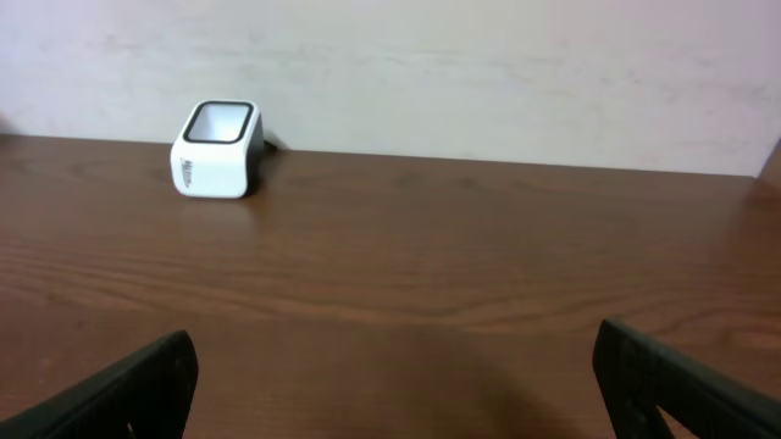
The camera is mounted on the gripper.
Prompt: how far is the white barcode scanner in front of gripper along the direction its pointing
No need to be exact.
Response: 38 cm

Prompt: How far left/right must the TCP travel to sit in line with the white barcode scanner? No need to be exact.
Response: Left 20 cm

